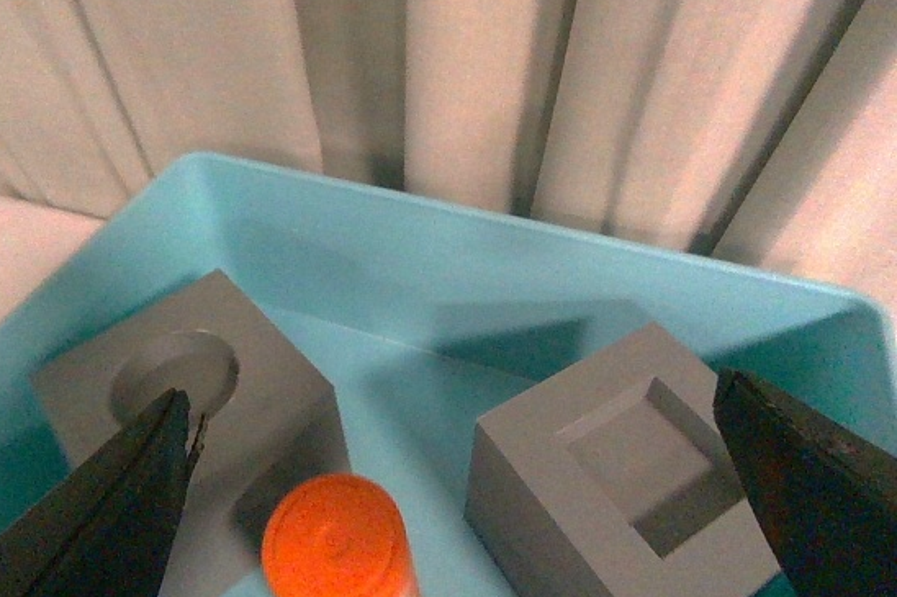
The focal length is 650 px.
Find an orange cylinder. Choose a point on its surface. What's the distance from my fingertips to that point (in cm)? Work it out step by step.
Where the fingertips would meet: at (425, 394), depth ≈ 10.0 cm
Orange cylinder: at (336, 552), depth ≈ 20.6 cm
Ahead = object depth − fingertip depth = 20.6 − 10.0 = 10.6 cm
Right of the fingertips ≈ -2.0 cm
Down from the fingertips ≈ 7.4 cm
Total distance = √(ahead² + right² + down²) = √(10.6² + (-2.0)² + 7.4²) = 13.1 cm
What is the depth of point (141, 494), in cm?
8.2
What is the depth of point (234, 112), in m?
0.337
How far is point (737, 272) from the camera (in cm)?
26.4
